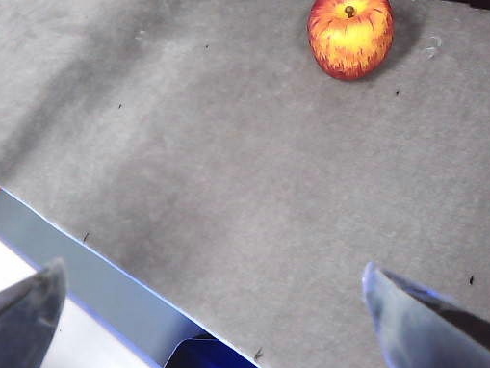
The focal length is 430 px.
1. Need the left-right offset of the apple seen at (350, 18) wrt the fingertips.
Right by 0.105 metres
2. Along the gripper's pointing direction, how far is the fingertip plane from the apple seen at (350, 18)?
0.254 metres
3. Hand frame: the apple seen at (350, 18)'s up/down offset from the tool axis?
Up by 0.075 metres
